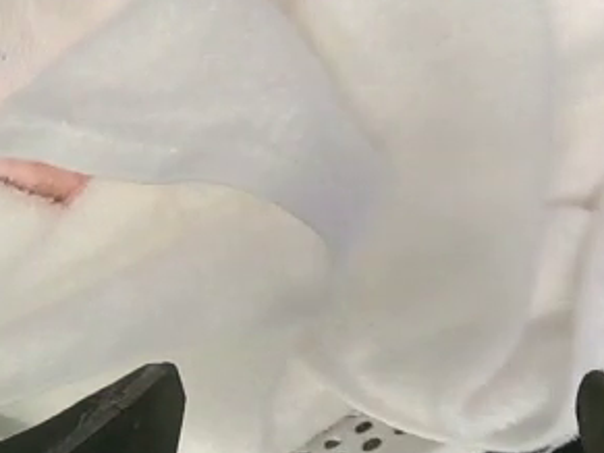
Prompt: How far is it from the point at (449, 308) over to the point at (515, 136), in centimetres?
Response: 5.1 centimetres

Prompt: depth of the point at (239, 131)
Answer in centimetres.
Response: 18.2 centimetres

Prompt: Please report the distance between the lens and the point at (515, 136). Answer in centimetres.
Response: 21.0 centimetres

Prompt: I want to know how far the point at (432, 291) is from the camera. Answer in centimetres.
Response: 22.5 centimetres

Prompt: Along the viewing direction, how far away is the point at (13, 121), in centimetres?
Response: 20.1 centimetres

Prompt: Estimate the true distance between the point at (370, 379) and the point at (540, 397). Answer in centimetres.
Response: 4.9 centimetres

